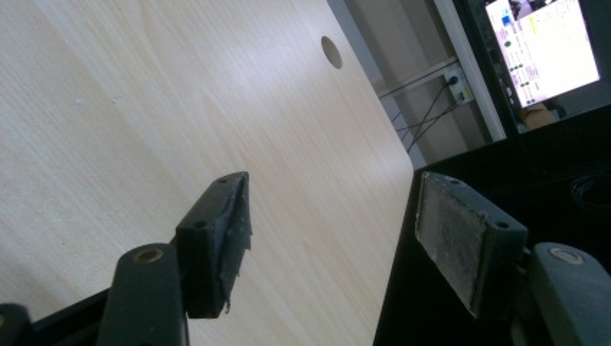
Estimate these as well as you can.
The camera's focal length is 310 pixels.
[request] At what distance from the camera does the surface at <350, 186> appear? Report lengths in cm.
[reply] About 37.7 centimeters.
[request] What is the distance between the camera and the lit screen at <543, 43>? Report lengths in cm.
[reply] About 175.8 centimeters.
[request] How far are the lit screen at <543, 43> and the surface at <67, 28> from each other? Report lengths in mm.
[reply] About 2267 millimeters.
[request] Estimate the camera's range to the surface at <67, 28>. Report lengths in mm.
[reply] About 171 millimeters.
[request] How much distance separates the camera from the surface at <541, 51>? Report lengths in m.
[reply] About 1.780 meters.
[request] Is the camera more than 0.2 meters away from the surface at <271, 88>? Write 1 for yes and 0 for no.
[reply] 1
